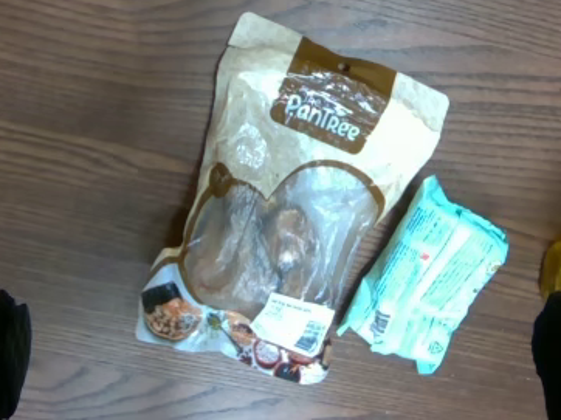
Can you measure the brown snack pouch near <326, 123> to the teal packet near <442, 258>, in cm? 12.0 cm.
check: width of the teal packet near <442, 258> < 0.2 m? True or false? True.
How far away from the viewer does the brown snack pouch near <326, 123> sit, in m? 0.337 m.
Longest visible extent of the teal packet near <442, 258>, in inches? 4.6 in.
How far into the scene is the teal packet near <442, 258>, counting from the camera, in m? 0.338 m.
